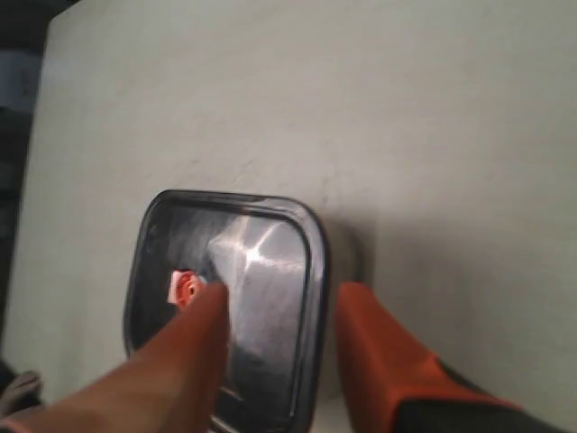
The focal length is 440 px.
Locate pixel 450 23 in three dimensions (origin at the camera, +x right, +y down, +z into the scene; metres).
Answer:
(0.113, -0.121, 0.311)

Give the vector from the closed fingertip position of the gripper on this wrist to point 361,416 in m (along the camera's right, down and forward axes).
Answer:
(0.016, 0.014, -0.025)

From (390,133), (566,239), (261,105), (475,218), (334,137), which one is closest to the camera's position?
(566,239)

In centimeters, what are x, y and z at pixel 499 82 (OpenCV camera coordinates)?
(13.2, -7.2, 27.8)

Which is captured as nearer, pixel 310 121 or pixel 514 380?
pixel 514 380

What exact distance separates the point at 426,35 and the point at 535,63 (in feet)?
0.267

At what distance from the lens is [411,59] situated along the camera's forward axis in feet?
1.065

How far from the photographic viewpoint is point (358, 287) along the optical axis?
11.5 centimetres

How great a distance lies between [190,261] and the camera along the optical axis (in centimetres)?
34.5

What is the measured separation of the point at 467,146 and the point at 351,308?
213mm

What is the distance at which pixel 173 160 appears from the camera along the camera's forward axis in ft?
1.667

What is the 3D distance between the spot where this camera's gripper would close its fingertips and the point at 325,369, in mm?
188

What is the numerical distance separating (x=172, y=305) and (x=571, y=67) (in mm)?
312

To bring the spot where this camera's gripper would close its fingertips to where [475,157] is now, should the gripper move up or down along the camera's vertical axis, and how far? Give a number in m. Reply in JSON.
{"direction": "up", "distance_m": 0.057}

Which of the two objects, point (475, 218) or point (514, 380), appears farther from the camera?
point (475, 218)

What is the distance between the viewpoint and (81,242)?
64.0 centimetres

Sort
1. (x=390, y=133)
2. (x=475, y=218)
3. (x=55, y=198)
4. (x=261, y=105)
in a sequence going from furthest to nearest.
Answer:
(x=55, y=198) > (x=261, y=105) > (x=390, y=133) > (x=475, y=218)

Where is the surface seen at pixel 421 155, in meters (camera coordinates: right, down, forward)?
(0.091, -0.029, 0.302)

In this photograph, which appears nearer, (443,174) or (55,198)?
(443,174)

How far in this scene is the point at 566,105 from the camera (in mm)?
250

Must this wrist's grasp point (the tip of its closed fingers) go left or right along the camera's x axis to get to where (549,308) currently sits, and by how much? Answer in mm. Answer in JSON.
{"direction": "right", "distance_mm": 137}

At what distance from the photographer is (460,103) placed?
29.2 cm

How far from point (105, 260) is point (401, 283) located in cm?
42.5

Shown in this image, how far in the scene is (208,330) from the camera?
0.306 ft

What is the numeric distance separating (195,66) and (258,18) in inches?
4.00

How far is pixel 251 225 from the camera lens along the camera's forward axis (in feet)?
1.018

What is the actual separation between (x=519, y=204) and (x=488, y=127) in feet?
0.172
